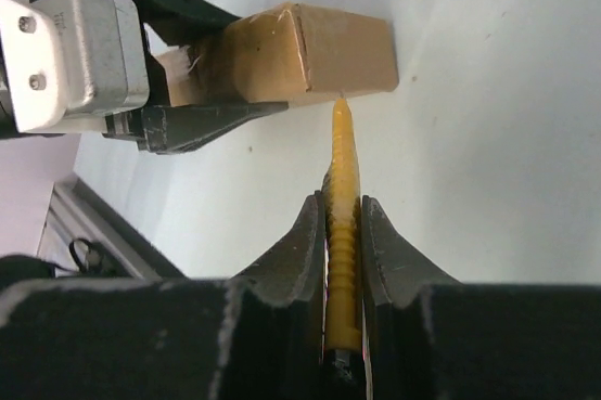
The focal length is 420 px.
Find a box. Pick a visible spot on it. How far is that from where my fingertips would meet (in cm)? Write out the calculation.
Where the fingertips would meet: pixel (341, 200), depth ≈ 14.9 cm
Box: pixel (299, 54), depth ≈ 23.7 cm
Forward = object depth − fingertip depth = 23.7 − 14.9 = 8.8 cm
Right of the fingertips ≈ -2.4 cm
Down from the fingertips ≈ -7.2 cm
Total distance = √(forward² + right² + down²) = √(8.8² + (-2.4)² + (-7.2)²) = 11.6 cm
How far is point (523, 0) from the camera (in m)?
0.256
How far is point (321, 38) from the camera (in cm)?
24.9
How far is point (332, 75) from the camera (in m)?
0.255
